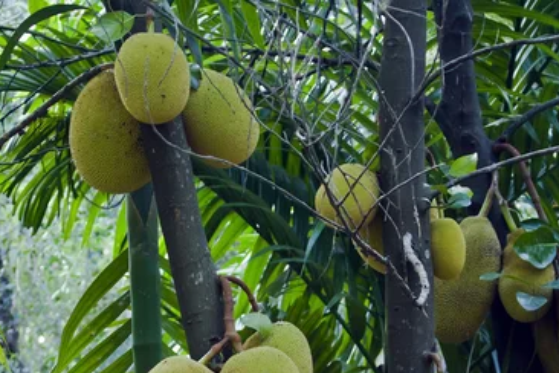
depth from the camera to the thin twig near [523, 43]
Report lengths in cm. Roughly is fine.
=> Roughly 434 centimetres.
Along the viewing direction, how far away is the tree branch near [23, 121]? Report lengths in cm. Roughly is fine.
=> 467 centimetres.
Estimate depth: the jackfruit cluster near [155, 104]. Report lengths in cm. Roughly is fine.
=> 412 centimetres, roughly.
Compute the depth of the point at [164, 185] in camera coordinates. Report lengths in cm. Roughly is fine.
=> Around 424 centimetres.
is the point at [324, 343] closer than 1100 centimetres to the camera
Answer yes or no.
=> Yes.
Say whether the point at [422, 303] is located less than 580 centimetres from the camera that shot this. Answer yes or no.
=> Yes.
